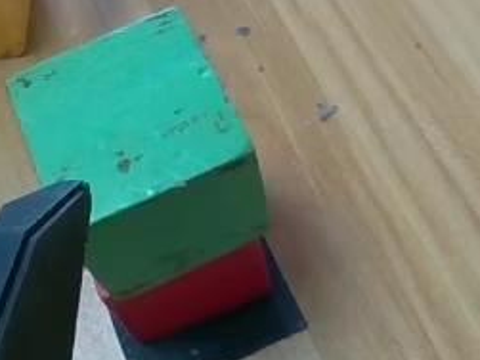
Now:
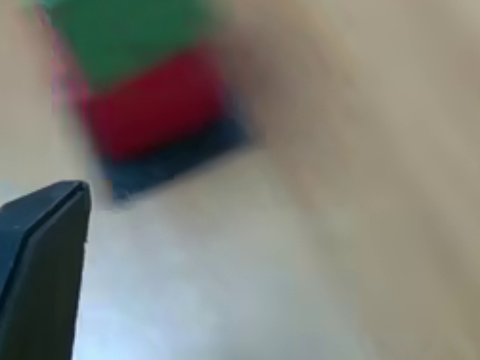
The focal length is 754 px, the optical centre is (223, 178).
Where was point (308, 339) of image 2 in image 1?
out of view
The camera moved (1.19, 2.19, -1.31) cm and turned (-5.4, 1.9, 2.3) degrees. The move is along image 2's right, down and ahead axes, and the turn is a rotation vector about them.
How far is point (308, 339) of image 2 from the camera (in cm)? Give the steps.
In image 1: out of view, so can't triangulate
Depth ≈ 20.5 cm
